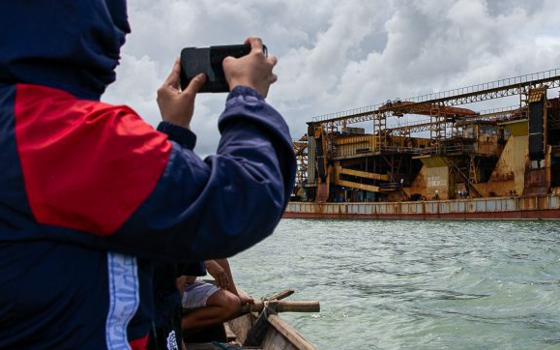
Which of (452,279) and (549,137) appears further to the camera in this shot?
(549,137)

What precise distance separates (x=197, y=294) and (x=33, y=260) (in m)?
3.92

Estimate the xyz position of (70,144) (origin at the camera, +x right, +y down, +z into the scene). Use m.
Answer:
(-0.35, -0.05, 1.14)

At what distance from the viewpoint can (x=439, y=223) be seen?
41.1 metres

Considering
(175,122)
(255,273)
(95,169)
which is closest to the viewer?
(95,169)

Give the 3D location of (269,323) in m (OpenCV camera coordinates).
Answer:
(-0.09, 1.37, 6.19)

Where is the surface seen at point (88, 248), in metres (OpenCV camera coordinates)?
(-0.33, 0.13, 1.20)

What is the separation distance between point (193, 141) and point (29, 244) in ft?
2.50

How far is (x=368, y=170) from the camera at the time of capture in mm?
57082

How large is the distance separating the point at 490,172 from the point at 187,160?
49.1 m

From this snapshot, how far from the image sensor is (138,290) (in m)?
1.28

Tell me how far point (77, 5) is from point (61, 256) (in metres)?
0.46

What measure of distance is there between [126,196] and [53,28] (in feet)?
1.14

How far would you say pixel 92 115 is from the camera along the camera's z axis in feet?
3.88

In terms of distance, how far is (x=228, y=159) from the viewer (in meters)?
1.29

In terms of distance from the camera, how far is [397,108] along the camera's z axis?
5022cm

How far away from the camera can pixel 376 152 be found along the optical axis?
174 feet

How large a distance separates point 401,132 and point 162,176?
2157 inches

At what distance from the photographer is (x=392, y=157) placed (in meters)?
53.9

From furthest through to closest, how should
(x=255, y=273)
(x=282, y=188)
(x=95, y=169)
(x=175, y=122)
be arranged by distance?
1. (x=255, y=273)
2. (x=175, y=122)
3. (x=282, y=188)
4. (x=95, y=169)

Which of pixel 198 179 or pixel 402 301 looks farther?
pixel 402 301

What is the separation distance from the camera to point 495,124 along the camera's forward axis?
145 feet

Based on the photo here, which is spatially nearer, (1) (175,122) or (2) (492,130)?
(1) (175,122)
